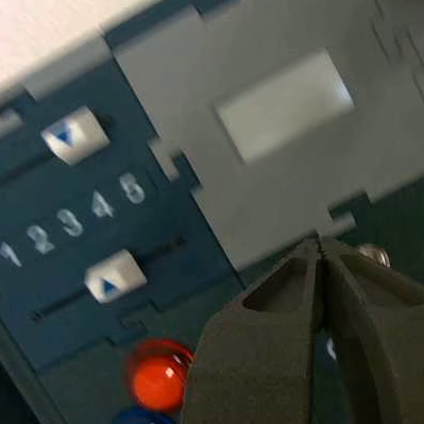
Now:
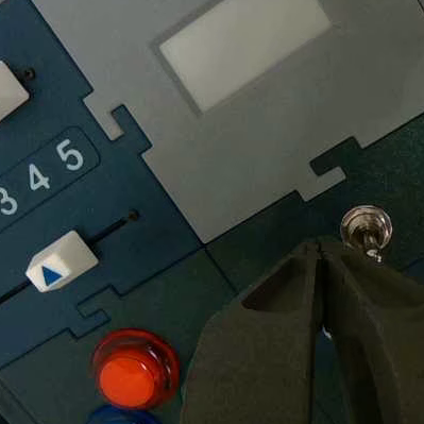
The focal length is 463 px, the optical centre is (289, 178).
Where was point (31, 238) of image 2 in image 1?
[87, 256]
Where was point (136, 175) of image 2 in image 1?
[185, 209]
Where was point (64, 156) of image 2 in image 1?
[126, 189]
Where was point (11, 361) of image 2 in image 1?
[51, 364]
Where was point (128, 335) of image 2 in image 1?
[160, 345]
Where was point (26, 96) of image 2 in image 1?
[106, 139]
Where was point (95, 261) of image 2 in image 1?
[144, 280]
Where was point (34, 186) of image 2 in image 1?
[99, 213]
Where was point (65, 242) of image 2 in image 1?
[118, 259]
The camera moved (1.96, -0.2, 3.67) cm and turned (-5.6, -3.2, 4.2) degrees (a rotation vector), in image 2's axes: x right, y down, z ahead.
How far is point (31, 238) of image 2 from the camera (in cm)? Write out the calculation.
Same point in image 1: (87, 256)
Lens distortion: small
Corrected for the turn = (87, 256) rotated by (5.6, 3.2, -4.2) degrees = (124, 222)
Shift in x = 124 − 31 = 93 px
Pixels from centre = 124 − 289 = -165 px
Depth = (focal length × move right − pixels from centre × move ahead) ÷ shift = (463 × 1.96 − (-165) × 3.67) ÷ 93 = (907.48 − (-605.55)) ÷ 93 = 1513.03 ÷ 93 = 16.3 cm
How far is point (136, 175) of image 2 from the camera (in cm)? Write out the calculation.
Same point in image 1: (185, 209)
Lens distortion: small
Corrected for the turn = (185, 209) rotated by (5.6, 3.2, -4.2) degrees = (213, 170)
Shift in x = 213 − 136 = 77 px
Pixels from centre = 213 − 289 = -76 px
Depth = (focal length × move right − pixels from centre × move ahead) ÷ shift = (463 × 1.96 − (-76) × 3.67) ÷ 77 = (907.48 − (-278.92)) ÷ 77 = 1186.4 ÷ 77 = 15.4 cm
